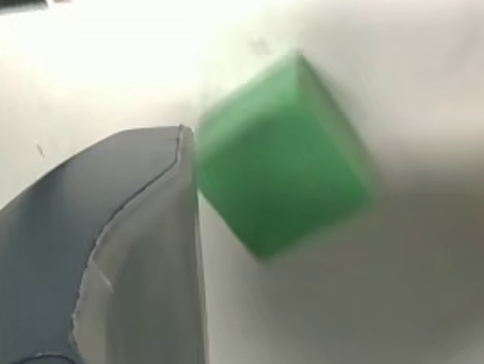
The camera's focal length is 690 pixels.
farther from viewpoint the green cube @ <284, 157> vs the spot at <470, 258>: spot at <470, 258>
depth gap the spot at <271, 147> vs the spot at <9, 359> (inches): 4.7
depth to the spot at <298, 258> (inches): 10.1
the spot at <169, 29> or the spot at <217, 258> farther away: spot at <217, 258>
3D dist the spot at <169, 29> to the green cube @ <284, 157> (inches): 2.4
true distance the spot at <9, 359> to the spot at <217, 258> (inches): 7.4
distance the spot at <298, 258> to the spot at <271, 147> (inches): 2.9
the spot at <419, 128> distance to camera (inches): 9.0
